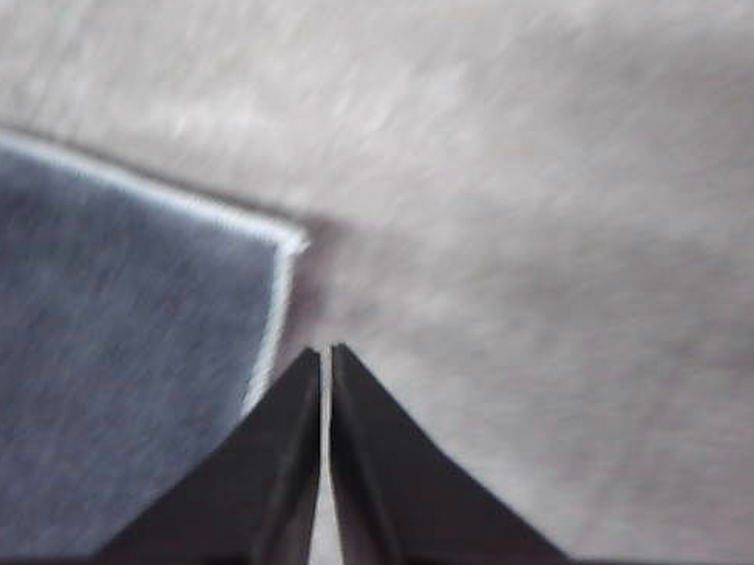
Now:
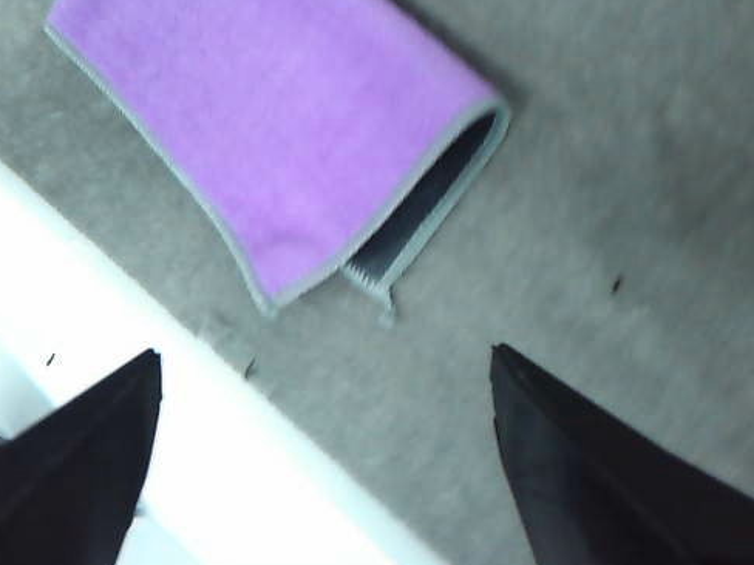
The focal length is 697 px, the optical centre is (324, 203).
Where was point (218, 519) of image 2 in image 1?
out of view
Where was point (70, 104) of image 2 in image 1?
out of view
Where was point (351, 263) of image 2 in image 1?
out of view
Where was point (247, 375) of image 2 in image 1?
out of view
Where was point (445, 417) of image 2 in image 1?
out of view
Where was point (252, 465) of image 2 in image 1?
out of view
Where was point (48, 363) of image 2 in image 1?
out of view
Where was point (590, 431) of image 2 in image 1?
on the gripper
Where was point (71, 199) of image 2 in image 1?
out of view
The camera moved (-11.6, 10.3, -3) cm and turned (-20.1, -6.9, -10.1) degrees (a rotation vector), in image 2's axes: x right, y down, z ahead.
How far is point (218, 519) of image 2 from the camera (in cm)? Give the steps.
Same point in image 1: out of view, so can't triangulate
Estimated depth ≈ 31.5 cm
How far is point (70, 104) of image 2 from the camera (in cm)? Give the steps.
Same point in image 1: out of view, so can't triangulate
Estimated depth ≈ 38.6 cm
